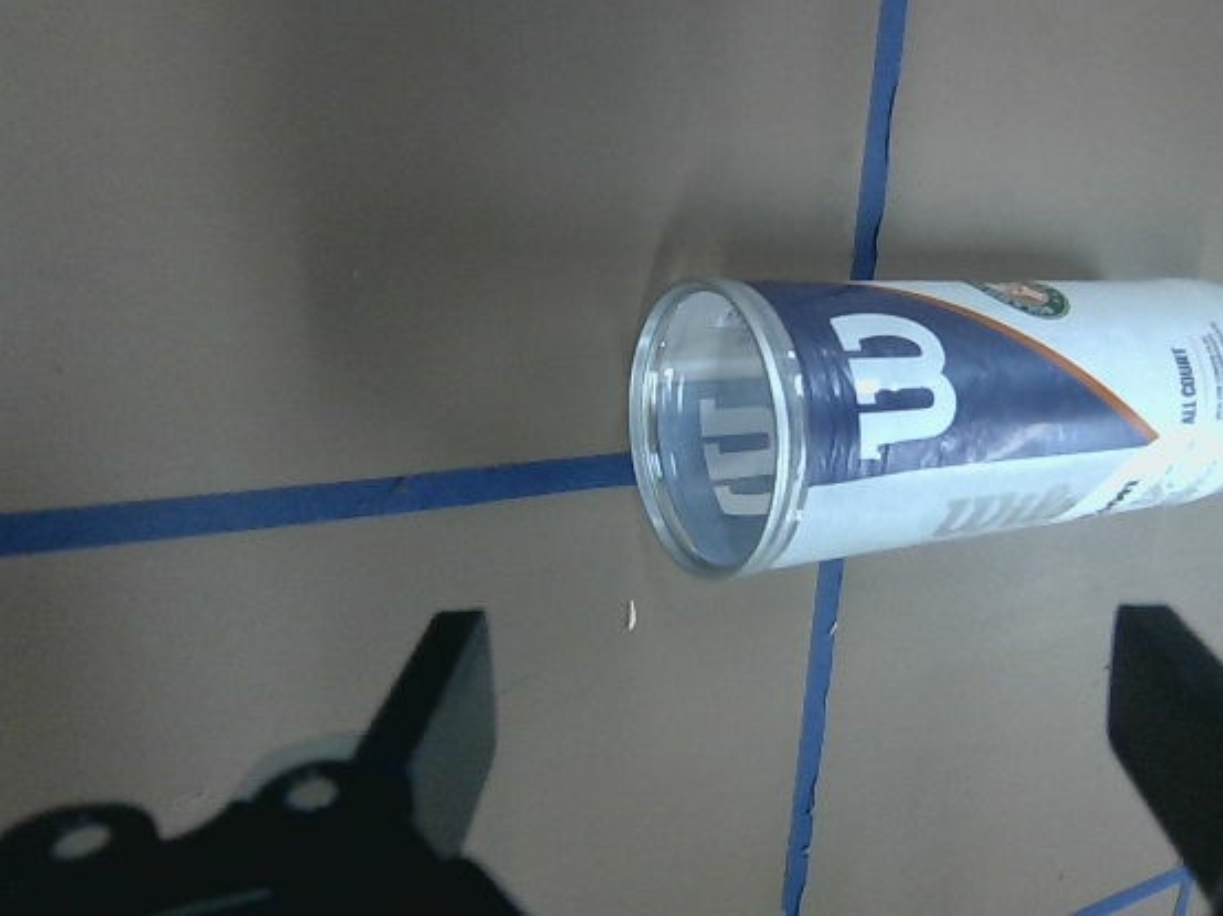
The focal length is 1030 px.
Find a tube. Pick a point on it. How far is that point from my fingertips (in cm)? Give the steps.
Where the fingertips would meet: pixel (798, 633), depth ≈ 15.9 cm
Tube: pixel (950, 418), depth ≈ 24.8 cm
Ahead = object depth − fingertip depth = 24.8 − 15.9 = 8.9 cm
Right of the fingertips ≈ 4.3 cm
Down from the fingertips ≈ -3.0 cm
Distance = √(ahead² + right² + down²) = √(8.9² + 4.3² + (-3.0)²) = 10.3 cm
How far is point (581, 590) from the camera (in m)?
0.293
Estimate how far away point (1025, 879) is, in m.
0.439
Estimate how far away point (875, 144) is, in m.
0.308
